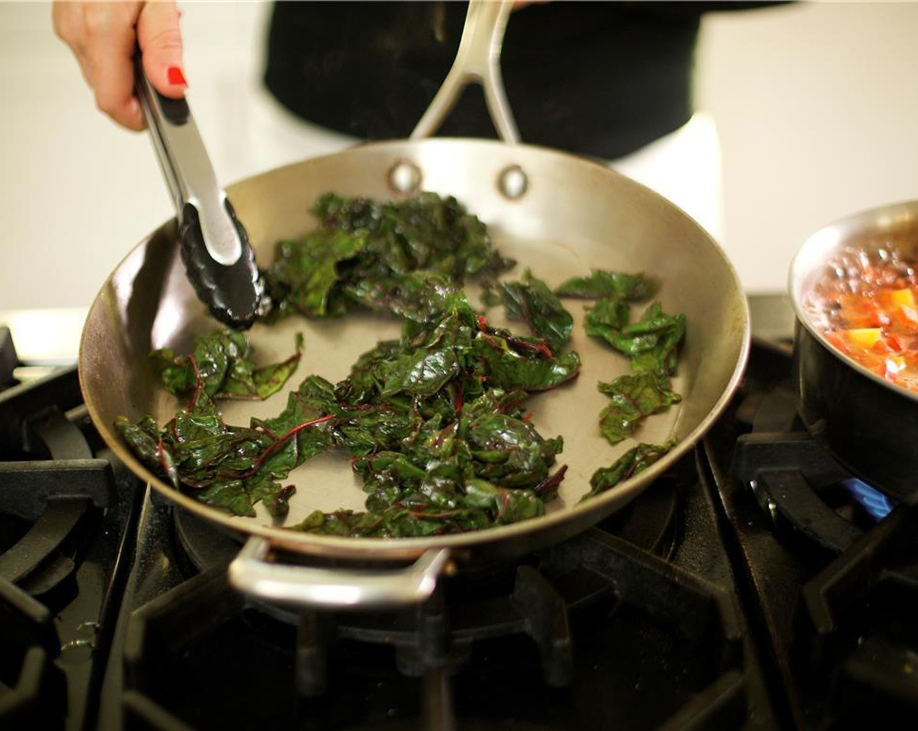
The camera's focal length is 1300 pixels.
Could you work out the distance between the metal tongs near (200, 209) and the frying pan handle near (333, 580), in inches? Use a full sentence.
A string stretched from the metal tongs near (200, 209) to the frying pan handle near (333, 580) would measure 11.3 inches.
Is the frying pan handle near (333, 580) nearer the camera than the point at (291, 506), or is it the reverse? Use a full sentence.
Between the frying pan handle near (333, 580) and the point at (291, 506), the one more in the foreground is the frying pan handle near (333, 580).
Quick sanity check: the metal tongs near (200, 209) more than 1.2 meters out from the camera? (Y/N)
N
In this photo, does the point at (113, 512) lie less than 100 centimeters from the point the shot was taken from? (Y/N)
Y
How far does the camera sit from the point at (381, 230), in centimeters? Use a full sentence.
In camera coordinates, the point at (381, 230) has a depth of 82.4 centimeters.
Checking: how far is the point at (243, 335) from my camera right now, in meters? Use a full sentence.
Seen from the camera, the point at (243, 335) lies at a depth of 0.752 meters.
